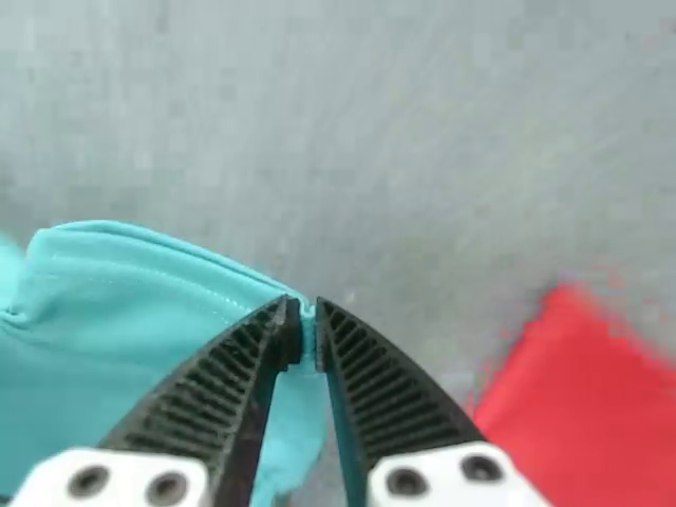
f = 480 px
Q: Could you estimate how far point (x=48, y=47) is from the camera? Use a full sentence.
A: Seen from the camera, point (x=48, y=47) lies at a depth of 27.2cm.
Q: How far are point (x=339, y=170) and point (x=619, y=228) from each other? Use a full sentence.
A: The vector from point (x=339, y=170) to point (x=619, y=228) has a length of 17.8cm.
Q: From point (x=48, y=47), how far is point (x=658, y=438)? Use a full sentence.
A: The direct distance between point (x=48, y=47) and point (x=658, y=438) works out to 42.2cm.
Q: Find the distance between point (x=301, y=207) and the camera. Use a full sentence.
A: The image puts point (x=301, y=207) at a depth of 28.3cm.
